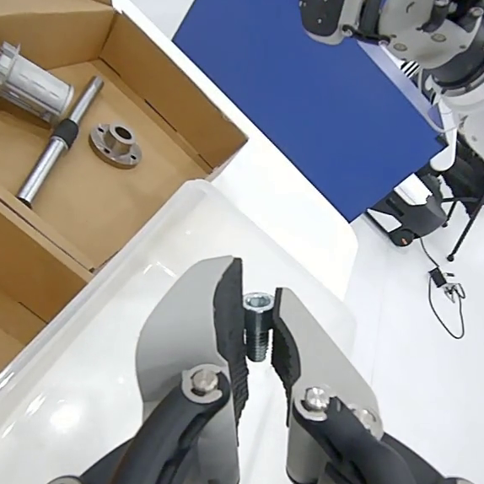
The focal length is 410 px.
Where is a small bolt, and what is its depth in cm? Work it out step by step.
Position in the image: (259, 335)
Opposite edges: (258, 292), (258, 362)
Span in pixels = 362 − 292 = 70 px
Real span ≈ 2.2 cm
Distance = focal length × real span ÷ span in pixels = 410 × 2.2 ÷ 70 = 12.9 cm
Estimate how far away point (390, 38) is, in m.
0.33
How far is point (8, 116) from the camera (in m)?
0.36
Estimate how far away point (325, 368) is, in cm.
10.0
